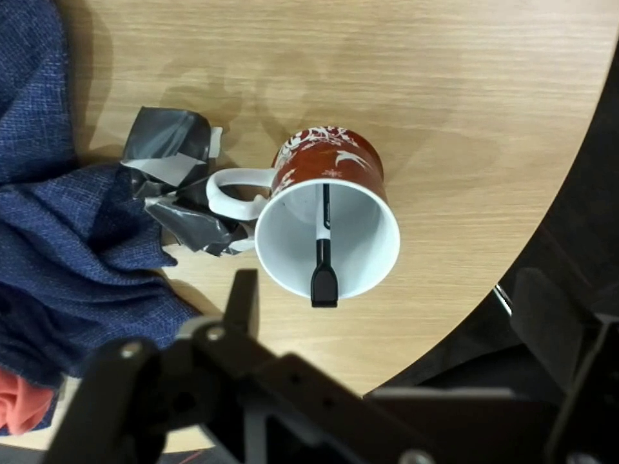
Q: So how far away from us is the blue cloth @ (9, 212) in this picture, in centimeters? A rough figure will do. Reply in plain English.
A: The camera sees the blue cloth @ (9, 212) at a depth of 35 cm.
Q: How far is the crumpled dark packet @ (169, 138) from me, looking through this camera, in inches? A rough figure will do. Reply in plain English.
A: Looking through the camera, the crumpled dark packet @ (169, 138) is about 12 in away.
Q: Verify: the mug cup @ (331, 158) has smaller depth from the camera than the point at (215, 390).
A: No.
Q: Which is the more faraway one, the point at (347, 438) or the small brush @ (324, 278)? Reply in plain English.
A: When the point at (347, 438) and the small brush @ (324, 278) are compared by camera distance, the farther is the small brush @ (324, 278).
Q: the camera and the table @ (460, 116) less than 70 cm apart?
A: Yes.
